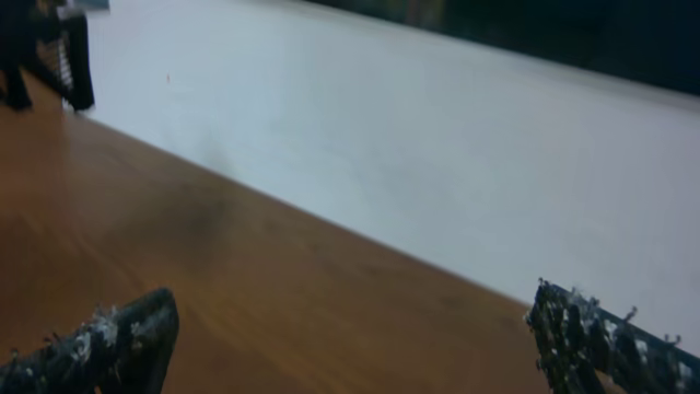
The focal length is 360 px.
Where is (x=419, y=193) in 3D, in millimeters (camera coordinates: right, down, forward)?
(130, -4, 634)

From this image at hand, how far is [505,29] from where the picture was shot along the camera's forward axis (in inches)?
21.67

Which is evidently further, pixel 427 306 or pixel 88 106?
pixel 427 306

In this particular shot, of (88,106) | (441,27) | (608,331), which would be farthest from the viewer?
(441,27)

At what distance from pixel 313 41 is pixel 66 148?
0.553 meters

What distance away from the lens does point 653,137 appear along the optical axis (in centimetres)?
49.3

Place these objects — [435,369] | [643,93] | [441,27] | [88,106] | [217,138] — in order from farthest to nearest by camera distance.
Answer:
1. [217,138]
2. [441,27]
3. [643,93]
4. [435,369]
5. [88,106]

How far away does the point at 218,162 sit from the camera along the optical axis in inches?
30.74

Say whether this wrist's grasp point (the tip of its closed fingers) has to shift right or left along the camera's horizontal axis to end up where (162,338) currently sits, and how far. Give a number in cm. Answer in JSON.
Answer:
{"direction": "left", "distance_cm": 4.6}

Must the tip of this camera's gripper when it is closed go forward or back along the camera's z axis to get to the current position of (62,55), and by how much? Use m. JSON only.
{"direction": "forward", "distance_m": 0.185}

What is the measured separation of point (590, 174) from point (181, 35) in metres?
0.791

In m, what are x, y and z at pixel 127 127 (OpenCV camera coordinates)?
(-0.531, -0.164, 0.853)

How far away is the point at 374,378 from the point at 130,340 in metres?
0.384

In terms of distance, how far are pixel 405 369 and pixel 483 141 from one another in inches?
14.28

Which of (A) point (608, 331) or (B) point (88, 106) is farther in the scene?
(B) point (88, 106)

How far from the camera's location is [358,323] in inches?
18.92

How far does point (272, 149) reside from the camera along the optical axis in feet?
2.359

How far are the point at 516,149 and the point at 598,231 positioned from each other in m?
0.179

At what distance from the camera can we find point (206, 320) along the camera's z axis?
421 millimetres

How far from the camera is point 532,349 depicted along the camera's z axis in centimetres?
51.8

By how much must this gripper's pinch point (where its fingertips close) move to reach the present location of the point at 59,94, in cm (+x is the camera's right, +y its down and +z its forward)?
(-23.4, -11.7, 19.2)

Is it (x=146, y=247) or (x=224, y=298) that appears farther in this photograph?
(x=146, y=247)

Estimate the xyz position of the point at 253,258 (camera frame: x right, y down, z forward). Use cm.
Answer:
(-14.5, 9.8, 55.0)

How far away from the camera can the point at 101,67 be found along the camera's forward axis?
83.1 centimetres

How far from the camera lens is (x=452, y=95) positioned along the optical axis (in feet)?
1.871

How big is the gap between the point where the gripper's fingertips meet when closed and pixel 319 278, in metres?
0.462

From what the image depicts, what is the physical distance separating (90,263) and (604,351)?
1.800 ft
